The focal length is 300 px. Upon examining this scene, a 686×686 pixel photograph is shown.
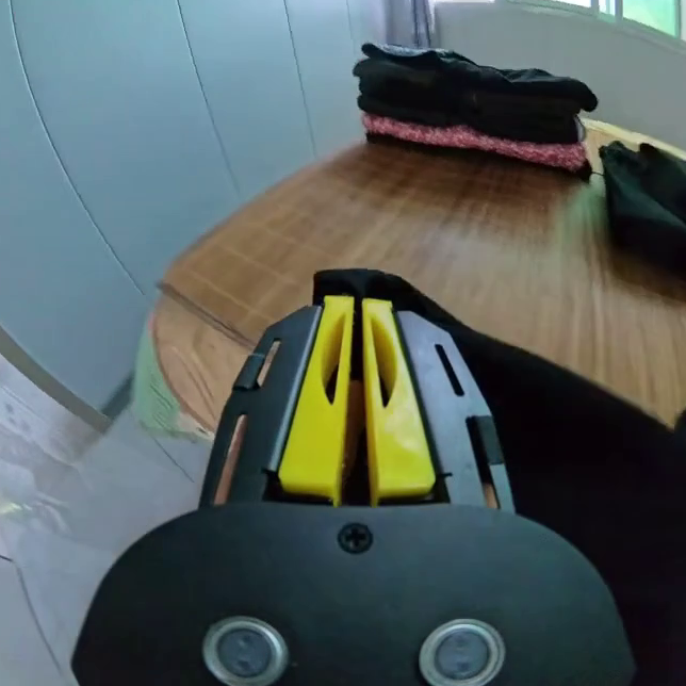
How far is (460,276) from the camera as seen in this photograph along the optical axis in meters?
0.557

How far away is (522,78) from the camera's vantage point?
637mm

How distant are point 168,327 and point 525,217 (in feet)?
2.997

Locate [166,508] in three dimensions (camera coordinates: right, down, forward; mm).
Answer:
(-823, 799, 1170)

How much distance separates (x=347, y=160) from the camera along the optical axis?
93.5 cm

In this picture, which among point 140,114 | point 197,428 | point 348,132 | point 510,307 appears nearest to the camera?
point 510,307

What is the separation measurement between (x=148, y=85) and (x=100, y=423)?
1.788m

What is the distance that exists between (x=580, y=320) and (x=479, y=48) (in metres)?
3.589

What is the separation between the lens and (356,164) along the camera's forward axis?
913 millimetres

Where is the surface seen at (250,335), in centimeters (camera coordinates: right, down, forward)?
(-16.2, -1.2, 51.6)

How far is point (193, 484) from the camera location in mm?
1231

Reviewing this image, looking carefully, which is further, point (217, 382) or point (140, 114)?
point (140, 114)

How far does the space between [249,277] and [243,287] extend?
28mm

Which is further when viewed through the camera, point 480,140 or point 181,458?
point 181,458

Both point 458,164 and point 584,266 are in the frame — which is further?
point 458,164

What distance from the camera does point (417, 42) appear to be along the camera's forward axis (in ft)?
6.960

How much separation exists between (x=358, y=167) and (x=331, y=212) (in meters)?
0.311

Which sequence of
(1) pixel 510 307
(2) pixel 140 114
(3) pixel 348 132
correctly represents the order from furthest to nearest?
(3) pixel 348 132 → (2) pixel 140 114 → (1) pixel 510 307

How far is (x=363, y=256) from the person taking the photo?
62.6 centimetres

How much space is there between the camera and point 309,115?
1.854m

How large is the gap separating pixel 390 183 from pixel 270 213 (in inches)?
15.07

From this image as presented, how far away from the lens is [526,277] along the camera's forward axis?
0.532 metres

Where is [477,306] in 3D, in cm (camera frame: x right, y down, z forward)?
(24.4, -6.3, 50.8)
